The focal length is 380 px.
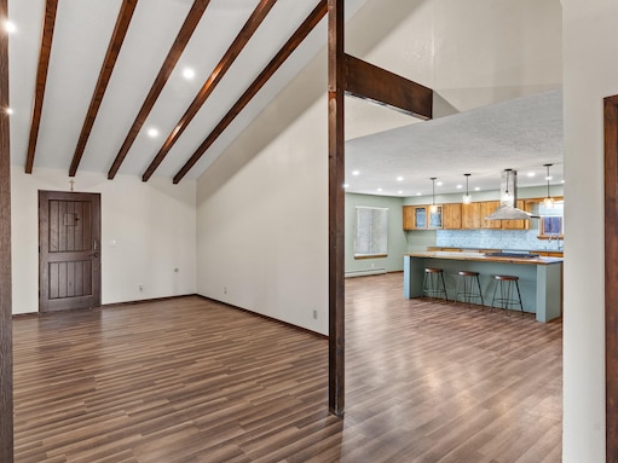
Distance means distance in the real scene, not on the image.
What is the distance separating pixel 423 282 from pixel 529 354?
151 inches

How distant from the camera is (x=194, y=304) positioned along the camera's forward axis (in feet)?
24.3

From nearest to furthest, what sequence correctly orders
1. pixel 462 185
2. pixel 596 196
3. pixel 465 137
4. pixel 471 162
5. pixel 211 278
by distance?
pixel 596 196
pixel 465 137
pixel 471 162
pixel 211 278
pixel 462 185

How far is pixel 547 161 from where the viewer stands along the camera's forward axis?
6.46 metres

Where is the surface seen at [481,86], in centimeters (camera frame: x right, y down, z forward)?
(163, -138, 382)

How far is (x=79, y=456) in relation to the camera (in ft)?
7.58

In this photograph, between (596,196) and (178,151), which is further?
(178,151)

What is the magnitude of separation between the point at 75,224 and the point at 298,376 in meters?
5.50

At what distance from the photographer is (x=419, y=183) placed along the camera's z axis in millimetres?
9358

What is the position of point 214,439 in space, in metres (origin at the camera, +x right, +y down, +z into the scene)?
(-0.66, 1.45, 2.57)

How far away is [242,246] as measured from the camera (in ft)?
22.4

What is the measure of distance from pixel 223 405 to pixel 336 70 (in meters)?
2.86

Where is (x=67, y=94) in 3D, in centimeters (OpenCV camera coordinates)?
(-318, -179, 481)

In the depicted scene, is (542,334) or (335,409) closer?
(335,409)

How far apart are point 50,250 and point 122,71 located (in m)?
3.84

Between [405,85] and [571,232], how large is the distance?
7.10 ft

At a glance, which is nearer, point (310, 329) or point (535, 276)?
point (310, 329)

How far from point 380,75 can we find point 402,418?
2.97 m

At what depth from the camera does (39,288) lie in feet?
21.1

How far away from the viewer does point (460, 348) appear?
4.72 meters

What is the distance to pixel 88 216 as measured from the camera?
6998 mm

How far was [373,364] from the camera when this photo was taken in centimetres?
413

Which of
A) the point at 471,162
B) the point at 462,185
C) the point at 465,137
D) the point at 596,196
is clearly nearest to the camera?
the point at 596,196
